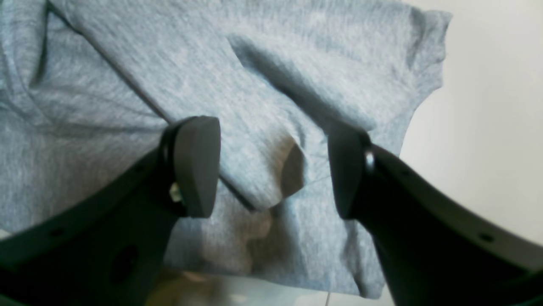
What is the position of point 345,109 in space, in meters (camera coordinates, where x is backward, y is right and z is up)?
(-0.149, 0.046, 0.028)

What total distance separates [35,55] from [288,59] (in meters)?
0.145

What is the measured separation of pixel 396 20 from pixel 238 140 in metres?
0.164

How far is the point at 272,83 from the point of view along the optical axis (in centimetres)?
16.5

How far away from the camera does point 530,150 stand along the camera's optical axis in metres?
0.242

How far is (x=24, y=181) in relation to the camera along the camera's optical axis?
13.0 cm

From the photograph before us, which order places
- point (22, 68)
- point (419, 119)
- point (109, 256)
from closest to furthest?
point (109, 256) < point (22, 68) < point (419, 119)

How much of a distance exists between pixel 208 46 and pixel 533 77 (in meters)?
0.336

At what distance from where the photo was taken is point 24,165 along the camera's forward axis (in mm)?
130

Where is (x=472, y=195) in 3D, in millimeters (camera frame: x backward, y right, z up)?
(-223, 193, -40)

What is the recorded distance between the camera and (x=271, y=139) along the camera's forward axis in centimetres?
15.8

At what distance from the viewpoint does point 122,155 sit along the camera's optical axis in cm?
14.1

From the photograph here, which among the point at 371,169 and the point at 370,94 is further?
the point at 370,94

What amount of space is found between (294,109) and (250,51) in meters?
0.049

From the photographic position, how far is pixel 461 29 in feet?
0.723

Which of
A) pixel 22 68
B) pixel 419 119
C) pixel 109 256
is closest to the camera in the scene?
pixel 109 256

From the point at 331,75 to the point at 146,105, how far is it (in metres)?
0.118

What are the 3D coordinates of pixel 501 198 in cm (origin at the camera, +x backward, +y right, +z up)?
(-23.2, 23.1, -4.5)

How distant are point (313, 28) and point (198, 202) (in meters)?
0.152

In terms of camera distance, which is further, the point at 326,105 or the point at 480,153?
the point at 480,153

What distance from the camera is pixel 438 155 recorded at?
0.213 m

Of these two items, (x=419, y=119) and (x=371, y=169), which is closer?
(x=371, y=169)

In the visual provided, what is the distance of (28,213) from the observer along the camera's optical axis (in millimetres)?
130
